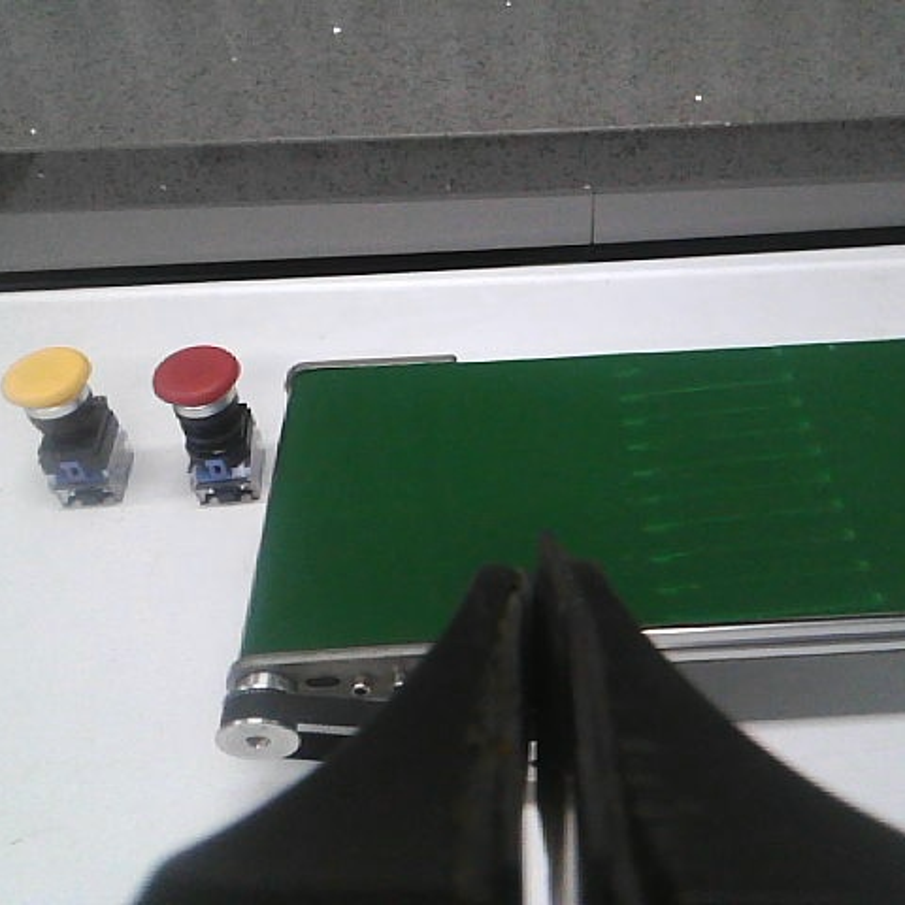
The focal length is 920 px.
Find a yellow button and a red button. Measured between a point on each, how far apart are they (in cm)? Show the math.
Yellow button: at (48, 378), depth ≈ 42.3 cm
Red button: at (195, 376), depth ≈ 42.3 cm
Offset across the image ≈ 6.6 cm
Depth offset = 42.3 - 42.3 = 0.0 cm
Distance = √(offset across the image² + depth offset²) = √(6.6² + 0.0²) = 6.6 cm
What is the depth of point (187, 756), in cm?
37.2
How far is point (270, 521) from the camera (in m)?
0.372
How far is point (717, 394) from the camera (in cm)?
41.7
